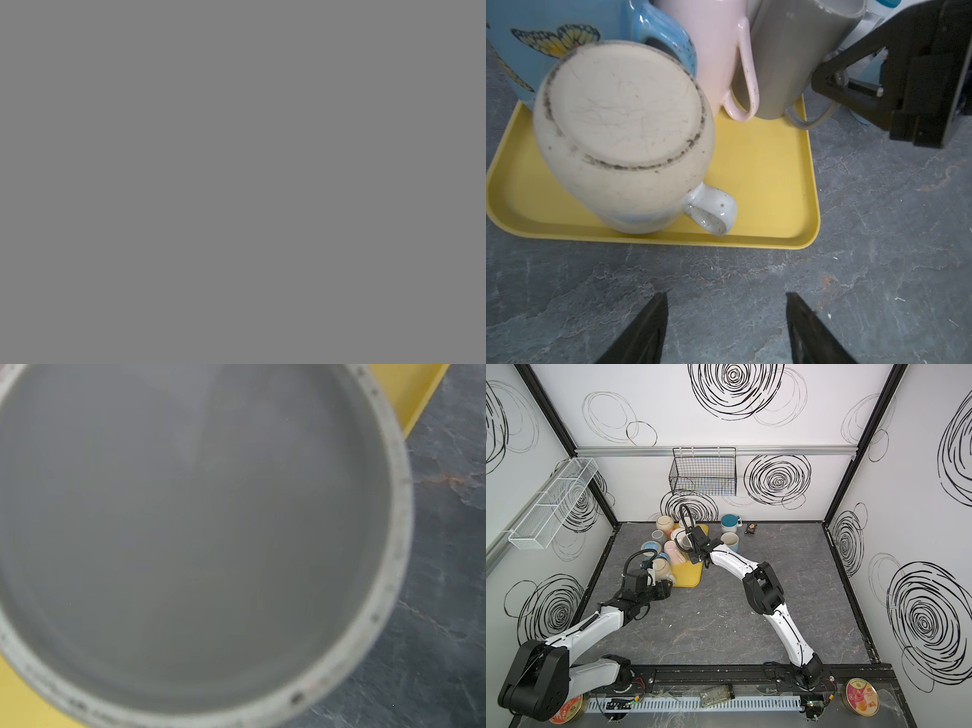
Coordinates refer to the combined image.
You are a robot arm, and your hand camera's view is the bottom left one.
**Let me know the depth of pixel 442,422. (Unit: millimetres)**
206 mm

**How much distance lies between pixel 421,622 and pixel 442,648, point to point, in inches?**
0.5 in

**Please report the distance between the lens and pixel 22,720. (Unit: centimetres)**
14.8 cm

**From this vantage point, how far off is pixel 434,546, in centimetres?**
19.5 cm

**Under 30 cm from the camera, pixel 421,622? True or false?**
true

